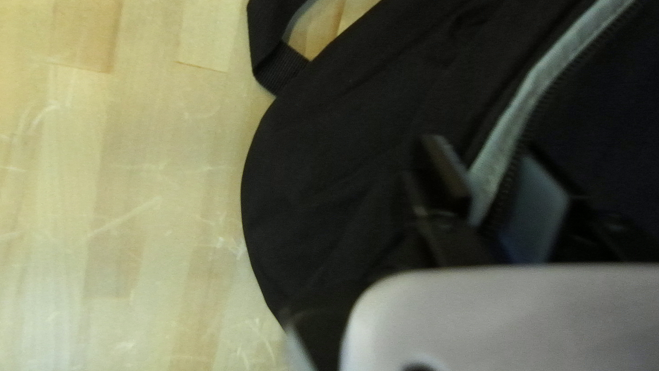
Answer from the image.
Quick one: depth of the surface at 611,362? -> Approximately 3in
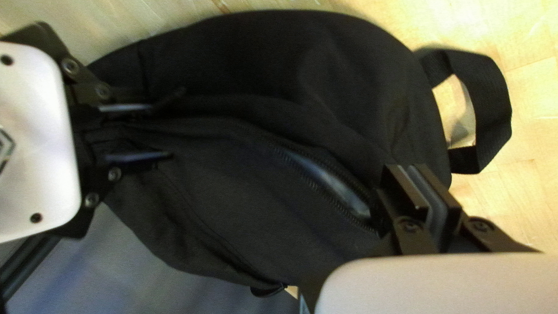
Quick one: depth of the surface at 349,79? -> Approximately 8in
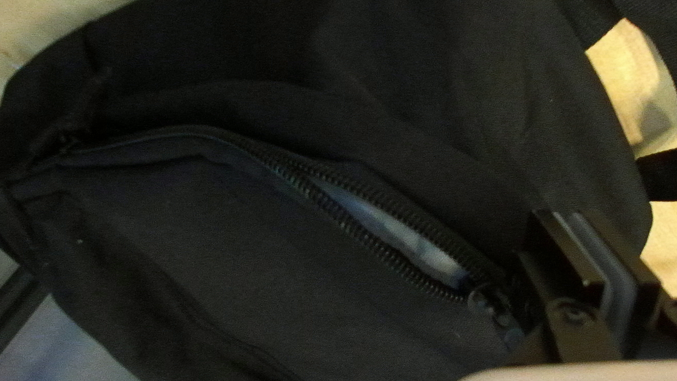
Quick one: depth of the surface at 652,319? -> Approximately 5in
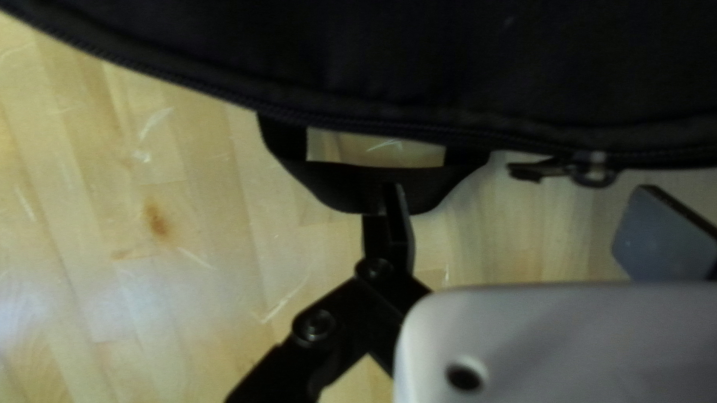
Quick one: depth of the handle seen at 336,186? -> Approximately 8in
